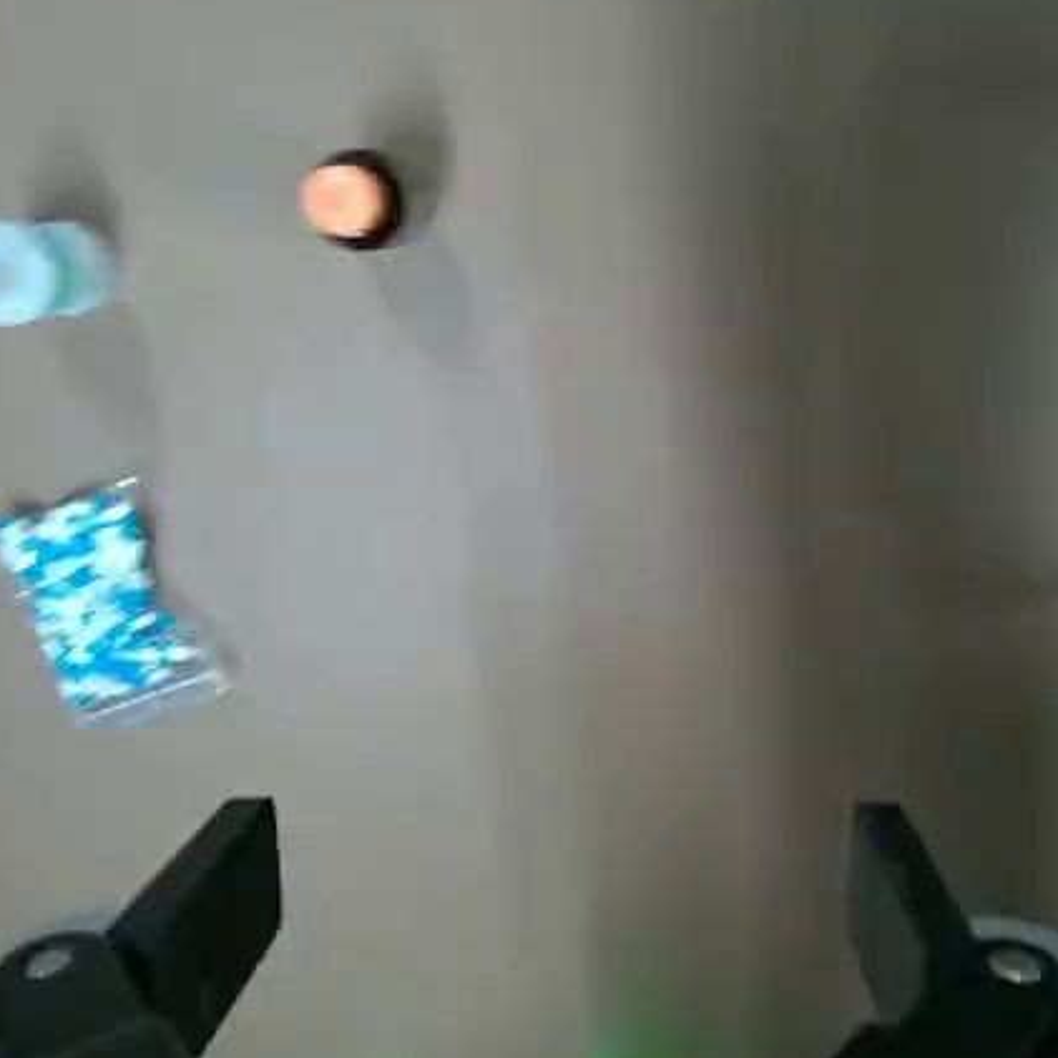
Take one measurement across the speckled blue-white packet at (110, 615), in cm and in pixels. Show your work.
Real size ≈ 13.3 cm
Endpoints: (59, 504), (153, 709)
Size in pixels = √((153 - 59)² + (709 - 504)²) = 226 px
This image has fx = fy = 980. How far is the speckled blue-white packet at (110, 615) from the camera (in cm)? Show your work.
Depth = focal length × real size / size in pixels = 980 × 13.3 / 226 = 57.7 cm
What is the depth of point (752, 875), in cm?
62.3
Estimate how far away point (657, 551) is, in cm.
56.1
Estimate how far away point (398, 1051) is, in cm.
65.3
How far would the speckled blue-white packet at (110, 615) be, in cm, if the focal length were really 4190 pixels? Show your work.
Depth = focal length × real size / size in pixels = 4190 × 13.3 / 226 = 246.6 cm
